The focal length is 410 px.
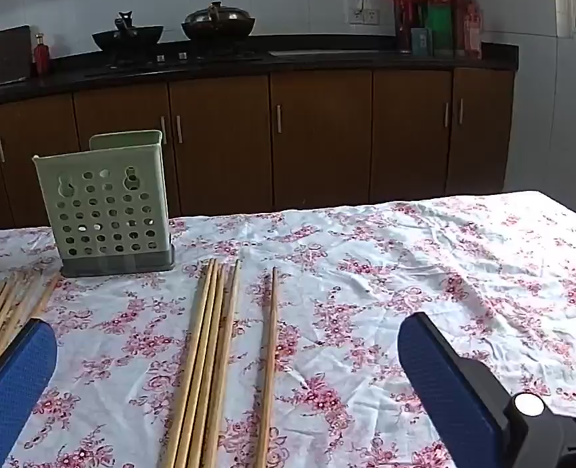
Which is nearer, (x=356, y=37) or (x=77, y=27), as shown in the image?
(x=77, y=27)

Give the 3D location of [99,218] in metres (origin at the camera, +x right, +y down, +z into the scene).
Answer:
(-0.191, -0.014, 0.390)

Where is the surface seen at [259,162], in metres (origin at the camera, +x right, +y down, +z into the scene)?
(-0.107, -0.278, 1.589)

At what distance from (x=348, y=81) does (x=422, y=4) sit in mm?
772

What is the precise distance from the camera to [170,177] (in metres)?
1.549

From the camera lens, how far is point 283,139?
5.136 feet

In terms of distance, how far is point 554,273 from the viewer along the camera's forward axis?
410 mm

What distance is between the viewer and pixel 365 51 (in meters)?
1.902

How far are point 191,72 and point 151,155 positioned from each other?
115.5 cm

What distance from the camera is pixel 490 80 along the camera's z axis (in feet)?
5.259

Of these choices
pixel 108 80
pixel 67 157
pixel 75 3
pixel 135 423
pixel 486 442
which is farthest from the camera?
pixel 75 3

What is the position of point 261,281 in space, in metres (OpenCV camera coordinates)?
(-0.026, 0.049, 0.420)

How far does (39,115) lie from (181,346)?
1.428 meters

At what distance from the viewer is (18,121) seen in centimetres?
131.7

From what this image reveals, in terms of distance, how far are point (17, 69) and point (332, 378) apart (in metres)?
2.119

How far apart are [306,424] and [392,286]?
0.639ft

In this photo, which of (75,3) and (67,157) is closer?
(67,157)

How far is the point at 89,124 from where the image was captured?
1388 mm

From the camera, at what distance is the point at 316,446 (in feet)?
0.797

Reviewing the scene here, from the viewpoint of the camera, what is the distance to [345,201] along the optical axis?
1.733m

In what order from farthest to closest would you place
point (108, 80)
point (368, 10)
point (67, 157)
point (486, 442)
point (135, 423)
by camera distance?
point (368, 10) > point (108, 80) > point (67, 157) > point (135, 423) > point (486, 442)

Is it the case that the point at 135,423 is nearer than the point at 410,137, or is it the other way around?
the point at 135,423

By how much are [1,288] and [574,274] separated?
0.662 metres
